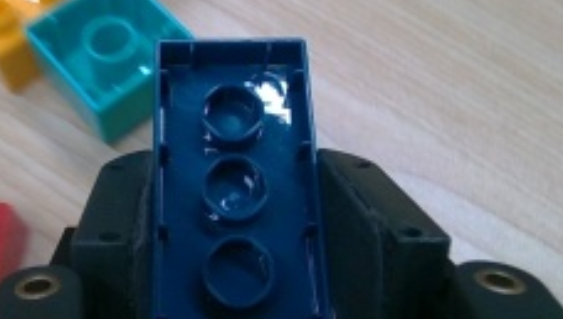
For this image, determine the depth of the spot at pixel column 302, row 268. I need it in cm. Roughly is fine.
Answer:
~9 cm
For this image, determine the depth of the spot at pixel column 218, row 255. I need it in cm. Roughly is fine.
Answer:
~9 cm
For this image, determine the depth of the spot at pixel column 228, row 90. I need it in cm. Roughly is fine.
Answer:
~10 cm
For this image, determine the depth of the spot at pixel column 542, row 246. I need it in cm. Roughly is fine.
Answer:
~15 cm
For this image, determine the depth of the spot at pixel column 561, row 33. I need it in cm. Roughly is fine.
Answer:
~18 cm
For this image, determine the depth of the spot at pixel column 411, row 253. I need it in cm. Roughly is fine.
Answer:
~7 cm
need distance the spot at pixel column 542, row 246 to the spot at pixel column 561, row 33
I need it in cm. Roughly is fine.
Answer:
~7 cm
